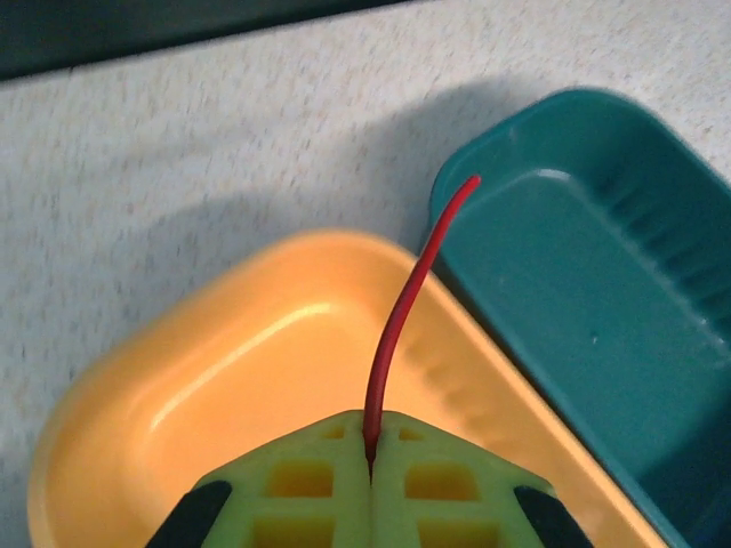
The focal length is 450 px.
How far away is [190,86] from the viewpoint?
0.282 meters

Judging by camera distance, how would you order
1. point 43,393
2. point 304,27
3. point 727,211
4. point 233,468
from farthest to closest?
point 304,27
point 727,211
point 43,393
point 233,468

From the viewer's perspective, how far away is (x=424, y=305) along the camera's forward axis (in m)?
0.195

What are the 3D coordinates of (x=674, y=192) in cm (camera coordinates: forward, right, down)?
(25.5, 17.9, -4.7)

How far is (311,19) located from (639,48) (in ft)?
0.895

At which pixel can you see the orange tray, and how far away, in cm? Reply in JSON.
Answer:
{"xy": [229, 365], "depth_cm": 21.5}

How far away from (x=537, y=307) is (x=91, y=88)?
0.300 metres

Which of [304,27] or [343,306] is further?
[304,27]

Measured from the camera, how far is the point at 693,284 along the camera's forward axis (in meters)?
0.271

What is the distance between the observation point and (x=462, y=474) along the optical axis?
0.069 metres

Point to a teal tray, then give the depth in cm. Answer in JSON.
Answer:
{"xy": [571, 297], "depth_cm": 26.8}

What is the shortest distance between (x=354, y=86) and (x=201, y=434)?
0.236m

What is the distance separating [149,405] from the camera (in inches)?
7.24

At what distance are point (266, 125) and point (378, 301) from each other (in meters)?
0.142

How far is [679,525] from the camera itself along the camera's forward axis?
0.750ft

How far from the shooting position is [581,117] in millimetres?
256

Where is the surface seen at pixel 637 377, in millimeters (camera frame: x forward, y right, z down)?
(256, 159, 60)

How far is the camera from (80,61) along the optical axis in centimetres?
27.4

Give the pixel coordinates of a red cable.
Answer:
(400, 319)

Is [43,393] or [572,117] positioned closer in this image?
[43,393]
